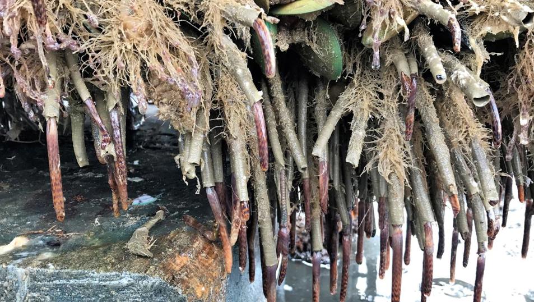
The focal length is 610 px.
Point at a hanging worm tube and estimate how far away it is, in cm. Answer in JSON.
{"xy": [53, 135], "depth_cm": 49.9}
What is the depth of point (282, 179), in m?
0.578
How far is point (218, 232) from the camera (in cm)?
56.6
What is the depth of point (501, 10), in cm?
53.4
